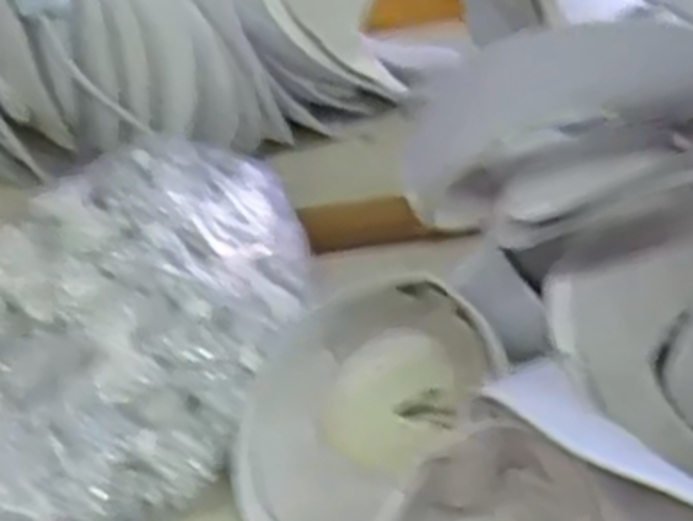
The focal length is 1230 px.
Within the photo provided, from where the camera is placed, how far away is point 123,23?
626mm

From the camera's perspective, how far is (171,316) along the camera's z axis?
0.544 meters

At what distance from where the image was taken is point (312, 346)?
567mm

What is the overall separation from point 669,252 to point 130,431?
247mm

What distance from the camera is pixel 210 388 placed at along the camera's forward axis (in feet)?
1.726

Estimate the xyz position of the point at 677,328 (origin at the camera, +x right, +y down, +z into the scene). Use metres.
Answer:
(0.144, 0.030, 0.538)

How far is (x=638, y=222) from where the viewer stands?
551 millimetres

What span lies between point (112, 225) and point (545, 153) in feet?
0.683

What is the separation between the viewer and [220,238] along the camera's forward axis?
574 mm

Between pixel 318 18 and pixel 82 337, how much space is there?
0.197m

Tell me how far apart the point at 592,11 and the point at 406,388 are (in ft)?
0.631

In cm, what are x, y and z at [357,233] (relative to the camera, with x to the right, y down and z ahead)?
(0.5, -1.4, 63.1)

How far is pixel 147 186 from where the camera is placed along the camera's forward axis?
600 mm

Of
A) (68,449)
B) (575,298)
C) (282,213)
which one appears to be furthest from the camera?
(282,213)

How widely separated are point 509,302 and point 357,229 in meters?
0.100

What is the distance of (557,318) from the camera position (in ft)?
1.815

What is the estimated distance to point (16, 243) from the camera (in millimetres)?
575

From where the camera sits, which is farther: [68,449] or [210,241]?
[210,241]

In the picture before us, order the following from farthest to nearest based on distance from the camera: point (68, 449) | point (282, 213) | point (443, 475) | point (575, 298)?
point (282, 213) > point (575, 298) > point (68, 449) > point (443, 475)

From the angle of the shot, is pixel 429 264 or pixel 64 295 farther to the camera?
pixel 429 264

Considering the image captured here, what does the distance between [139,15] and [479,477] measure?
309mm

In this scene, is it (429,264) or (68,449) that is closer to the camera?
(68,449)

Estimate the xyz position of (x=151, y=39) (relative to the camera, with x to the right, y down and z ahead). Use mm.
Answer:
(-100, -113, 633)
